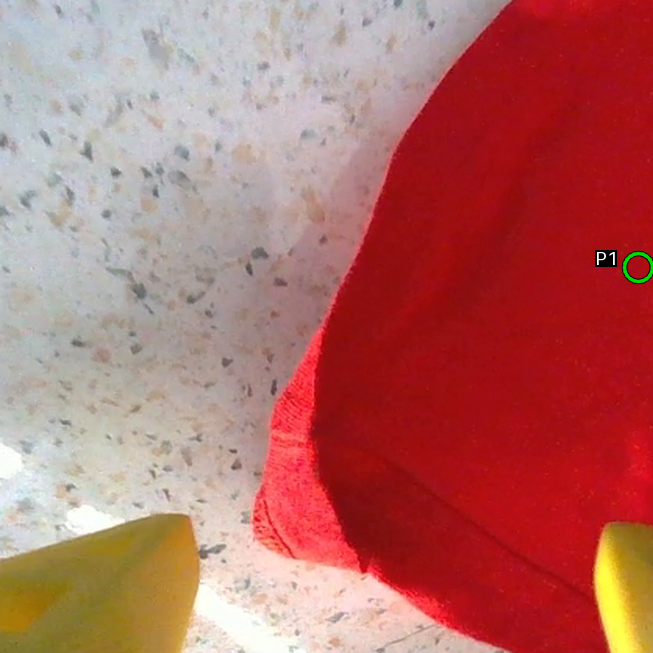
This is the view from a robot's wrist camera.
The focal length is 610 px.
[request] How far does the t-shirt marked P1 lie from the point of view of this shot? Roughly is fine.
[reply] 0.15 m
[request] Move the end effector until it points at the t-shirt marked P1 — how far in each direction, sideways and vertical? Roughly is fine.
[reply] right: 0.06 m; up: 0.02 m
